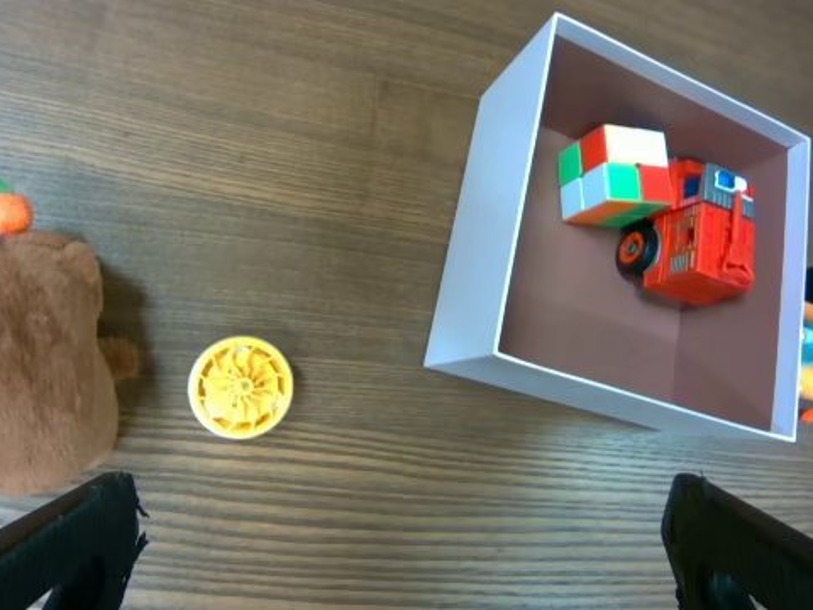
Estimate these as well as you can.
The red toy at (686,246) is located 31.0 cm from the end effector's fingertips.
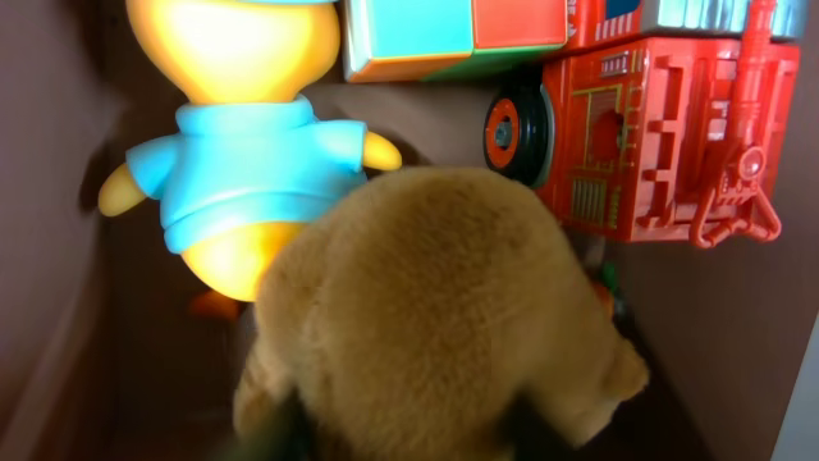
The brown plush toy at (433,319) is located 2.9 cm from the end effector's fingertips.
